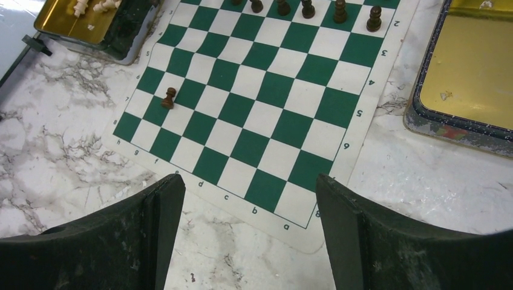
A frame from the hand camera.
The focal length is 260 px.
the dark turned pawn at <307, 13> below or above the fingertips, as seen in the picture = above
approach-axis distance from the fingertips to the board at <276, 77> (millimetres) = 182
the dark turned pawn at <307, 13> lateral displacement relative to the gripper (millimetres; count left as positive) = -65
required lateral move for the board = right
